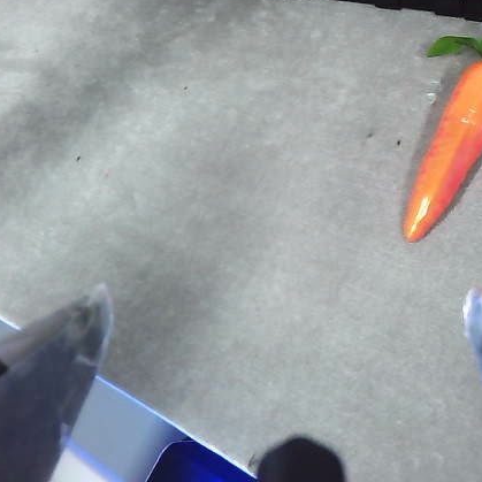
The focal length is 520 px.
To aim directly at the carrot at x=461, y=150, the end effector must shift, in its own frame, down.
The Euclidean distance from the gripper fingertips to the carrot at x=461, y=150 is 25.8 cm.
